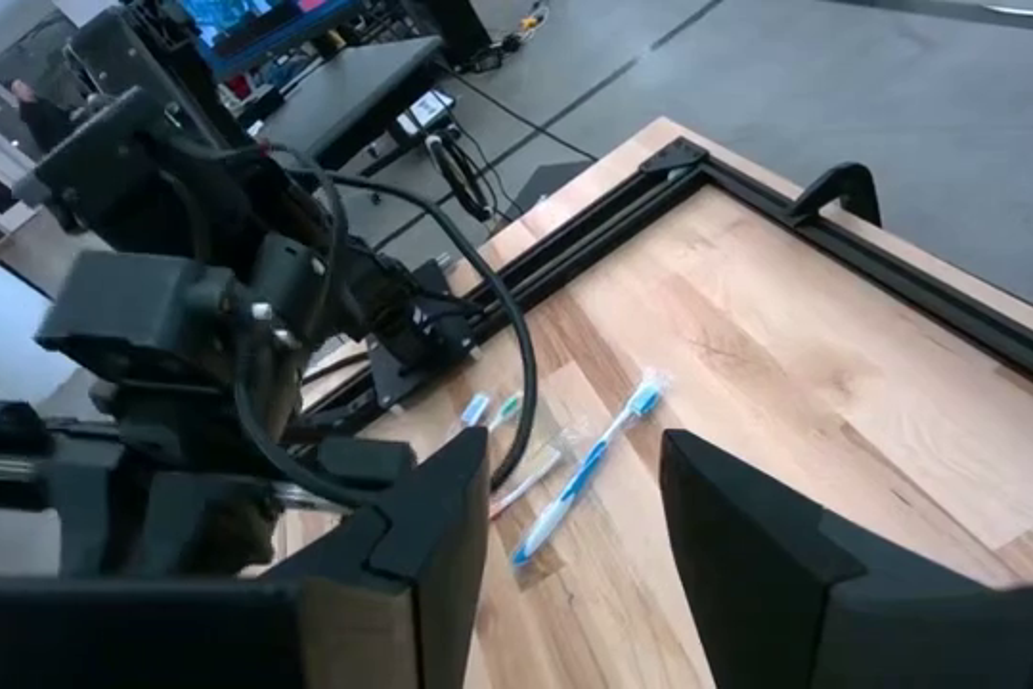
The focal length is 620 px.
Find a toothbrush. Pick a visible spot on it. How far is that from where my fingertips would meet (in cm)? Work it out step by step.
Where the fingertips would meet: at (577, 452), depth ≈ 10.9 cm
Toothbrush: at (641, 402), depth ≈ 51.2 cm
Forward = object depth − fingertip depth = 51.2 − 10.9 = 40.3 cm
Right of the fingertips ≈ 9.2 cm
Down from the fingertips ≈ 2.8 cm
Distance = √(forward² + right² + down²) = √(40.3² + 9.2² + 2.8²) = 41.4 cm
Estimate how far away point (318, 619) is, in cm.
4.0
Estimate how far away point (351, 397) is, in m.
0.721
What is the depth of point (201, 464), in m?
0.219
